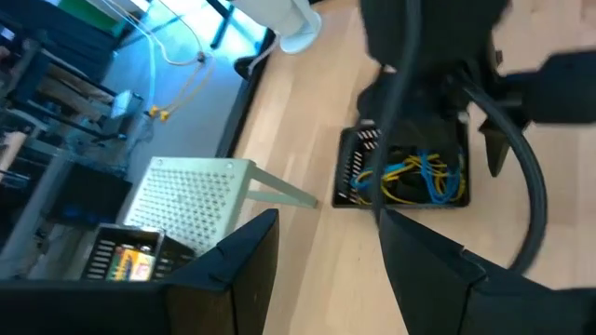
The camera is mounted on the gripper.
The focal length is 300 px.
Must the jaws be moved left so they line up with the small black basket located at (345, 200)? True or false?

False.

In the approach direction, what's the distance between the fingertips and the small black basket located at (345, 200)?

Approx. 9.9 in.

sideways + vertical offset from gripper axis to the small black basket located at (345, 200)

1.8 in right, 4.4 in down.

